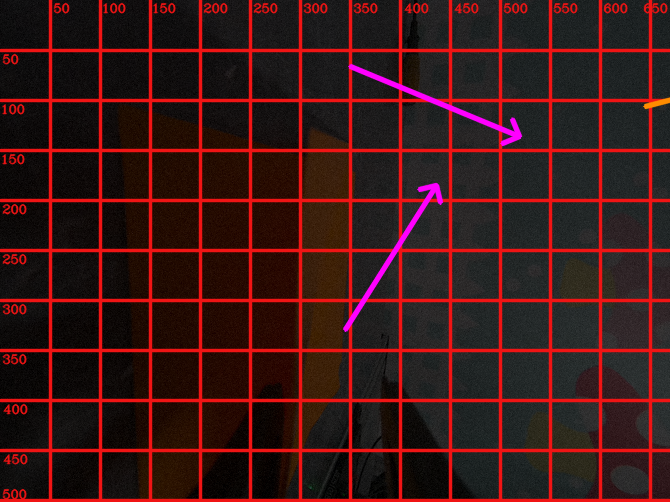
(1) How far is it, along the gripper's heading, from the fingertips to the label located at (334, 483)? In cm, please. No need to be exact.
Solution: 10
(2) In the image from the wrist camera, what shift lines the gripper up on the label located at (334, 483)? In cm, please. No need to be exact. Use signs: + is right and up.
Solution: 1, -26
